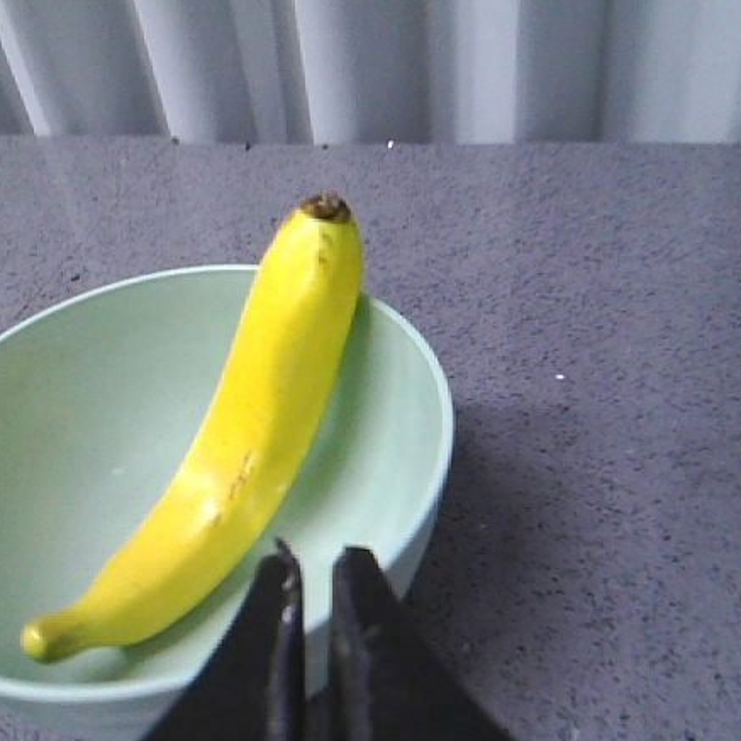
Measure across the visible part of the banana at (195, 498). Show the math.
Actual span ≈ 17.1 cm
Endpoints: (102, 645), (359, 241)
Apparent span = √((359 - 102)² + (645 - 241)²) = 479 px
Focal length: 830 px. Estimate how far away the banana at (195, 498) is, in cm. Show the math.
Depth = focal length · actual span / apparent span = 830 · 17.1 / 479 = 29.6 cm
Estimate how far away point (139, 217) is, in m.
0.608
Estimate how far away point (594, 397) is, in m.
0.394
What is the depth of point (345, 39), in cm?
59.9
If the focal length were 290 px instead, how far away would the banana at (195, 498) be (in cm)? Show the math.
Depth = focal length · actual span / apparent span = 290 · 17.1 / 479 = 10.4 cm
